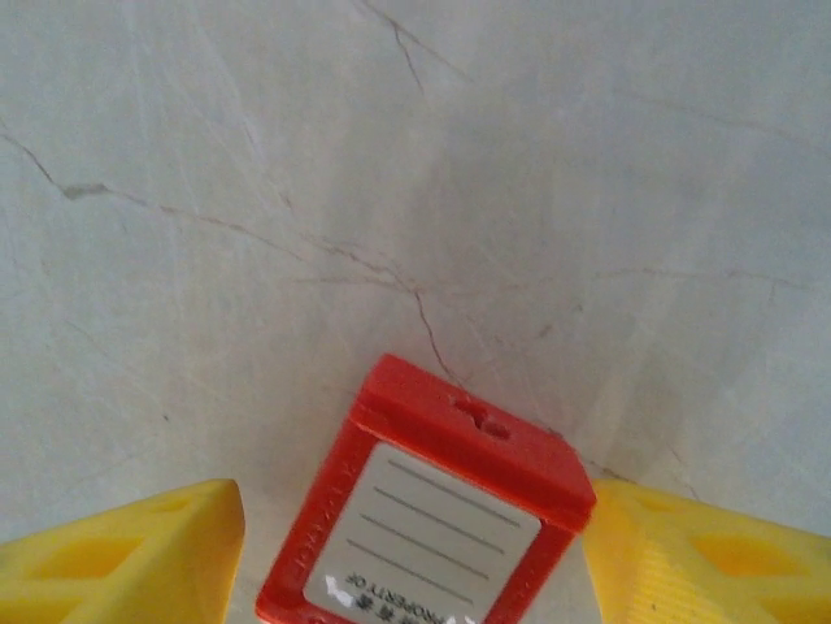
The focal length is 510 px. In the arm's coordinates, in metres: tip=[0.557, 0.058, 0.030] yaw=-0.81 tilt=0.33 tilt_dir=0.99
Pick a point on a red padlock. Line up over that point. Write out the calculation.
Red padlock: at (455, 449)
Spot straight below the gripper: (412, 506)
Error right in the image ≈ 0.007 m
Error up in the image ≈ 0.018 m
Image right, in the arm's axes = (cos(yaw), sin(yaw)) = (cos(-0.81), sin(-0.81)) = (0.689, -0.724)
Image up, in the arm's axes = (-sin(yaw), cos(yaw)) = (0.724, 0.689)
Move = error right * image right + error up * image up = 0.007 * (0.689, -0.724) + 0.018 * (0.724, 0.689) = (0.018, 0.007) m
New position = tip + move = (0.557, 0.058) + (0.018, 0.007) = (0.575, 0.065) m
Length of the move = sqrt(0.018^2 + 0.007^2) = 0.019 m
Lined up before moving (within 0.02 m)? 0.019 < 0.02, so yes
